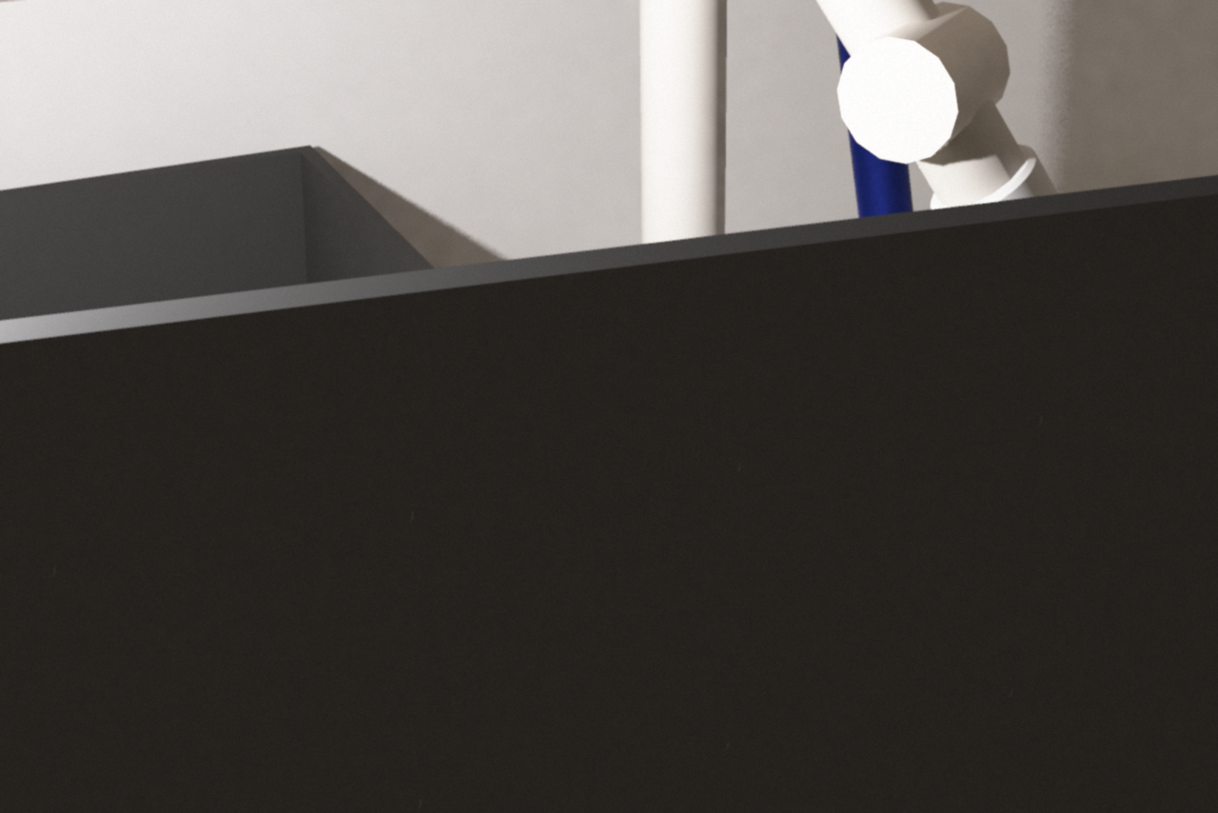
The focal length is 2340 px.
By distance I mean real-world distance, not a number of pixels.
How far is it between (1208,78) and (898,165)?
0.70 meters

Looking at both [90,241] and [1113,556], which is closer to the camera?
[1113,556]

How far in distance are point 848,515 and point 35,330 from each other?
35.8cm

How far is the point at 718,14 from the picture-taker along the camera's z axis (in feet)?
4.89

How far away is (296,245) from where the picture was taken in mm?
1966

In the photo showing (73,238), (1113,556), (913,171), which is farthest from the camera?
(913,171)

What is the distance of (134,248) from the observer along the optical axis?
1.90m

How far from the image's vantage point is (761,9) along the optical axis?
2.06m

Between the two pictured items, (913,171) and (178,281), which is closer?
(178,281)

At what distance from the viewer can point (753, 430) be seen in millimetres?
980

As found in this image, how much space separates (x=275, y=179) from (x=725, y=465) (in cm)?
102.5

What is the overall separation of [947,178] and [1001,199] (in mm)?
33

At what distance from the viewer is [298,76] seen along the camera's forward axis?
6.385 ft

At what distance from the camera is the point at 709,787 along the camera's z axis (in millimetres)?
1057

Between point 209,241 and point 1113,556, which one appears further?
point 209,241

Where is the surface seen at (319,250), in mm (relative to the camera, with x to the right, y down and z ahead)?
(-240, -129, 1935)

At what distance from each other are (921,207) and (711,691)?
123.4cm

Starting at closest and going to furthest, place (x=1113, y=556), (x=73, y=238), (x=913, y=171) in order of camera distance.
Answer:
(x=1113, y=556) < (x=73, y=238) < (x=913, y=171)

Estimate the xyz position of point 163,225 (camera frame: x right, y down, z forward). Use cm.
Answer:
(-36.4, -14.8, 190.6)

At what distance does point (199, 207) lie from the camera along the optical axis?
1913mm

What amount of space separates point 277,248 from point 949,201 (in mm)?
768

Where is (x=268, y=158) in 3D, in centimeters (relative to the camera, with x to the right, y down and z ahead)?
(-28.0, -20.4, 192.2)

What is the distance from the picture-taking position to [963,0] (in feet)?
6.95
